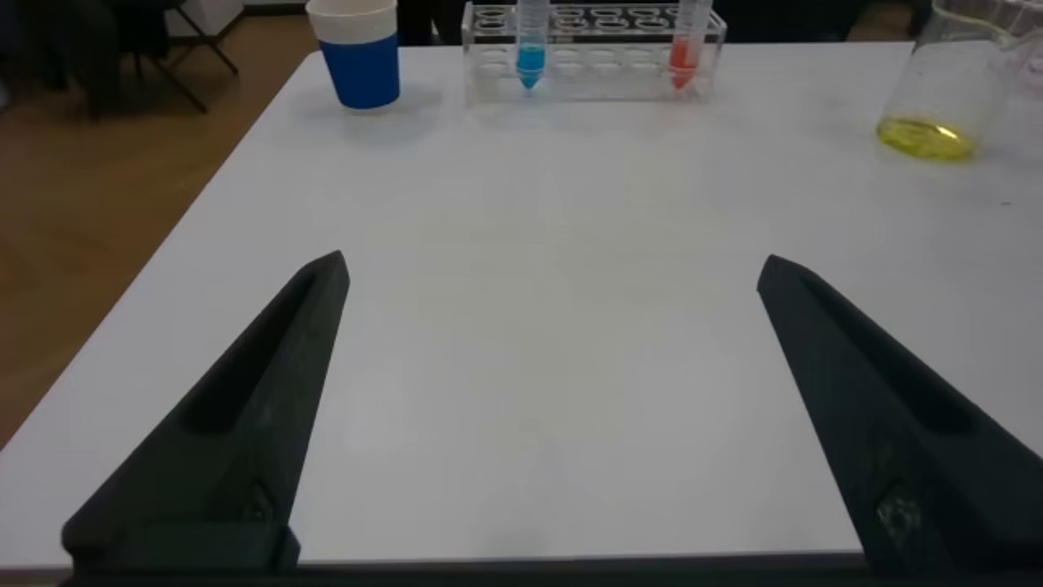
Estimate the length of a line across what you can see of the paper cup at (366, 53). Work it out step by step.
Actual size ≈ 6.2 cm
Endpoints: (325, 55), (397, 52)
Size in the image = √((397 − 325)² + (55 − 52)²) = 72 px
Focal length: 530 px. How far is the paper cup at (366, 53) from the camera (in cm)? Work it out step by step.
Depth = focal length × actual size / size in the image = 530 × 6.2 / 72 = 45.6 cm
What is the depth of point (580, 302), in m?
0.319
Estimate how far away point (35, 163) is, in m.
1.841
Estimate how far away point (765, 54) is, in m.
0.601
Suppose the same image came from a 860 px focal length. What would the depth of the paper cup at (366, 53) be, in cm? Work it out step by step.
Depth = focal length × actual size / size in the image = 860 × 6.2 / 72 = 74.1 cm
